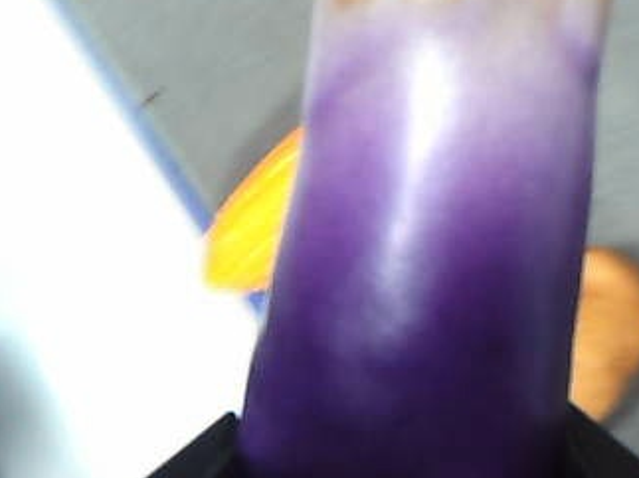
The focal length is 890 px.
Q: Can you tell if the eggplant at (426,346) is more than 20 cm away from the camera?
A: no
Q: Estimate the depth separation of the spot at pixel (95,277) relative to the spot at pixel (422,79). [cm] Leave out the unit.
A: 29.1
Q: How far back from the lens is the spot at pixel (422,297) (cm)? Leave out the unit.
A: 9.1
Q: please estimate depth for the spot at pixel (556,360)
[cm] Leave out the unit.
A: 9.8
Q: For this image, determine the depth of the spot at pixel (117,182). [cm] Leave out the unit.
A: 38.7
